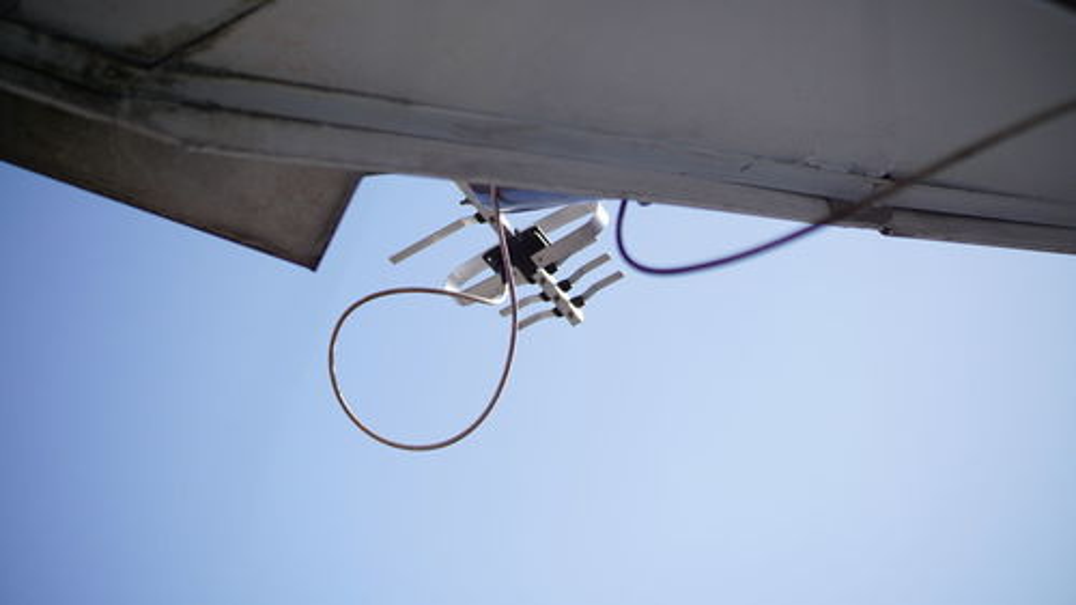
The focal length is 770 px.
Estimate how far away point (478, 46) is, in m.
0.830
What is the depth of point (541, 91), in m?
0.865
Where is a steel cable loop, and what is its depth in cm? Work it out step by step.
Location: (442, 293)
Edge pixels: (366, 433), (511, 257)
Span in the image = √((511 − 366)² + (433 − 257)²) = 228 px
True span ≈ 36.0 cm
Depth = focal length × true span ÷ span in the image = 770 × 36.0 ÷ 228 = 121.6 cm
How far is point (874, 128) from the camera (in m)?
1.005
